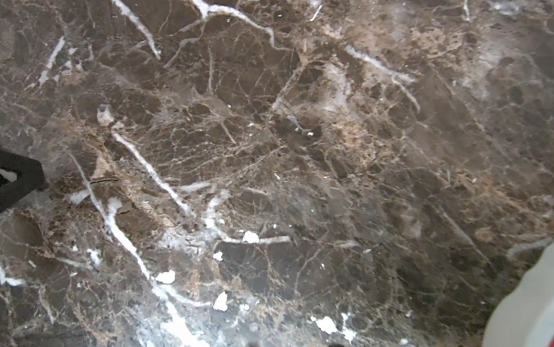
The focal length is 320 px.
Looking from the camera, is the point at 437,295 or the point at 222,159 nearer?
the point at 437,295

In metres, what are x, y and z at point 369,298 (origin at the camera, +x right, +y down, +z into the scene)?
(0.051, 0.064, 0.174)

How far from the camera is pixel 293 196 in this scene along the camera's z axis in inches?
7.72

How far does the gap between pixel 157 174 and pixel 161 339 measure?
0.096 meters

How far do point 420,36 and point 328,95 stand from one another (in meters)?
0.067

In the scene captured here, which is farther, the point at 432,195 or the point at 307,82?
the point at 307,82

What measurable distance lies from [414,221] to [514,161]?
63mm

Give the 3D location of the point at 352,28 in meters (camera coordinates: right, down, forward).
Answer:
(0.050, -0.088, 0.212)

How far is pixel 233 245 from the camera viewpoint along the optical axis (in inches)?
7.78

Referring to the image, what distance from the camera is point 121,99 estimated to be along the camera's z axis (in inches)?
9.44

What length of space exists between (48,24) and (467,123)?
1.051 feet

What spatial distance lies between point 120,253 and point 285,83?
150 millimetres

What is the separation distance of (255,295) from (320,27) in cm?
16.6

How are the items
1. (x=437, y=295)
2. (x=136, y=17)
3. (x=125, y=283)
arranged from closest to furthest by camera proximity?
1. (x=437, y=295)
2. (x=125, y=283)
3. (x=136, y=17)

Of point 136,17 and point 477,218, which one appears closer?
point 477,218

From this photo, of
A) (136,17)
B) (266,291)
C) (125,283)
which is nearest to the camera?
(266,291)

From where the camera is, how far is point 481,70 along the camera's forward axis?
18.8cm

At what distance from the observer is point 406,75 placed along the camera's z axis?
0.197 m

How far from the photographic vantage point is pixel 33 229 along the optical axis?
23.2 centimetres

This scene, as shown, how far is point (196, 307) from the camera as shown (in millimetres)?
194

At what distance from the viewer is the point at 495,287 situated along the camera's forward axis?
0.162 meters

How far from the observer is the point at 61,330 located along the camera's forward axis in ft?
0.691

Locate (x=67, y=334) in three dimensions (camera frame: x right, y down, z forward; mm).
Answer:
(-134, 96, 209)
